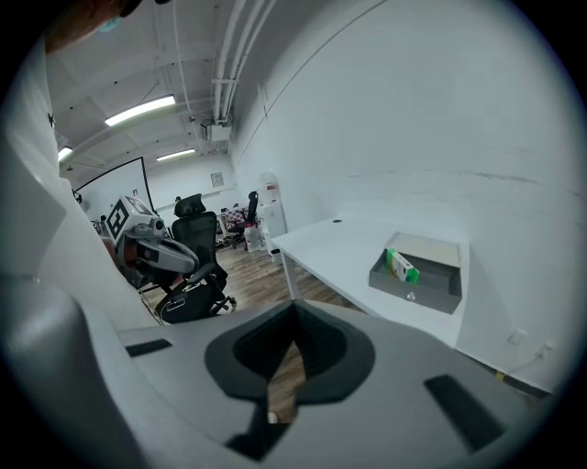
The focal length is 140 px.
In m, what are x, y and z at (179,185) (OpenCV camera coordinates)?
(-3.973, -1.617, 3.818)

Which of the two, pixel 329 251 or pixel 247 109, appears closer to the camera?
pixel 329 251

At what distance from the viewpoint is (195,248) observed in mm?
1008

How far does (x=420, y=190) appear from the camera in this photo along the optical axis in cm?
52.7

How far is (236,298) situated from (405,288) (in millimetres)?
1581

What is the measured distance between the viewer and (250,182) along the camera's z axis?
2.892 meters

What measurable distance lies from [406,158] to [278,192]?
156.5 centimetres

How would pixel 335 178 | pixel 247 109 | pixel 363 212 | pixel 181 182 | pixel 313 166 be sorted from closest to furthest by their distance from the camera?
pixel 363 212 < pixel 335 178 < pixel 313 166 < pixel 247 109 < pixel 181 182

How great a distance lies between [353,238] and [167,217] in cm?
566.8

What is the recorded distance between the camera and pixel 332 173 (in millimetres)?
995

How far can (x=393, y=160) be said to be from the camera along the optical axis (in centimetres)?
59.4

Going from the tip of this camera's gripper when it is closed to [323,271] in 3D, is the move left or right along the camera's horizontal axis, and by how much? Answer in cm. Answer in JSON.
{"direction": "right", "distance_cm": 10.5}

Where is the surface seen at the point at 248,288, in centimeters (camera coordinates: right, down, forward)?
(-56.0, 67.3, 155.1)

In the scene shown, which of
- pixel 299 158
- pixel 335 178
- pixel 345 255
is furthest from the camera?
pixel 299 158

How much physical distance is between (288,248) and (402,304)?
1.712 feet

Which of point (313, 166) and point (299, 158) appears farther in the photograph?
point (299, 158)

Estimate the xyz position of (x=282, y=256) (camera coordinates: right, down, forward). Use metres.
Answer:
(-0.079, 0.155, 0.856)

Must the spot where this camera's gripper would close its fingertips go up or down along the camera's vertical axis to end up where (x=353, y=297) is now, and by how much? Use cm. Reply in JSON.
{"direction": "down", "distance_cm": 12.0}

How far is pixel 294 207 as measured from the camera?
1.635 m

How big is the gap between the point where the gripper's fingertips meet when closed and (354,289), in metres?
0.324

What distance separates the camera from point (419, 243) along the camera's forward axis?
0.369m

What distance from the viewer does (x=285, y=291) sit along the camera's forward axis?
1.409 metres

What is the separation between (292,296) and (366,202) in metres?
0.831

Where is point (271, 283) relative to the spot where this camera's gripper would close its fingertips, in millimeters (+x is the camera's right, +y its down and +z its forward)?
(-274, 556, 1466)

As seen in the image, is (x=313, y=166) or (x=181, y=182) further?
(x=181, y=182)

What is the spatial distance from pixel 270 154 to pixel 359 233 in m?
1.671

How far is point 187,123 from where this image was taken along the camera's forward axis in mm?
2296
